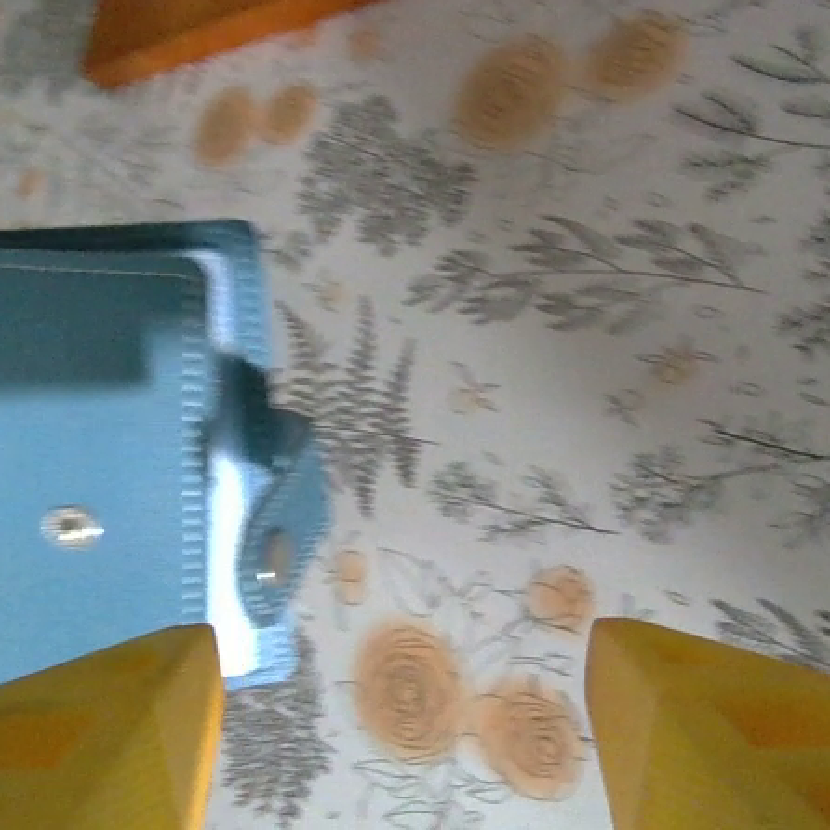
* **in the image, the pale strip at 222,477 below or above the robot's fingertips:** above
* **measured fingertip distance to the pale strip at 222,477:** 57 mm
